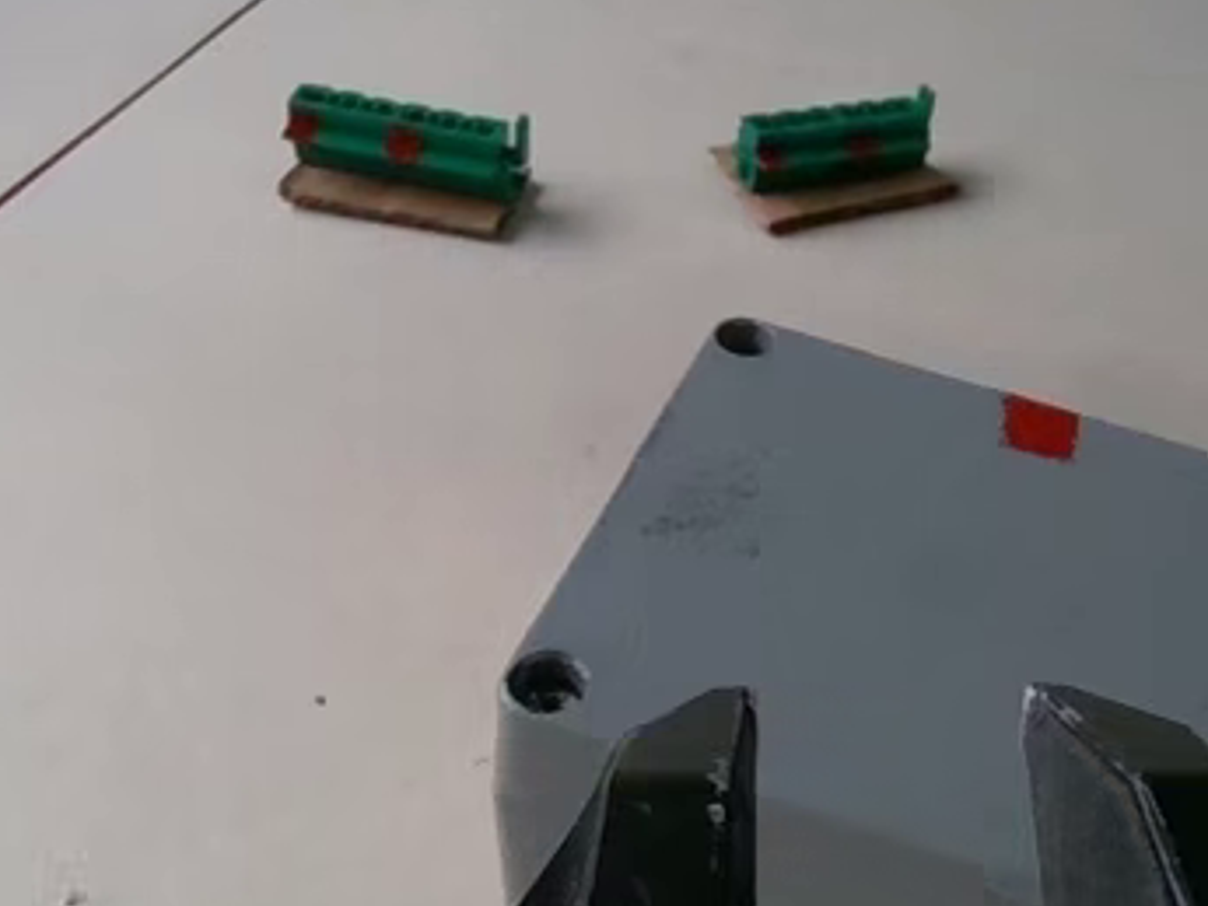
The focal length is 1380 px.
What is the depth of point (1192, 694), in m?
0.139
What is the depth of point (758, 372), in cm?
17.0
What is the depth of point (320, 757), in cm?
19.1
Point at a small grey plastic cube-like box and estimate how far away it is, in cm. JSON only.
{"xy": [849, 536], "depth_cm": 15.2}
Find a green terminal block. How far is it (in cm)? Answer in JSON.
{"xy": [334, 127], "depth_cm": 27.1}
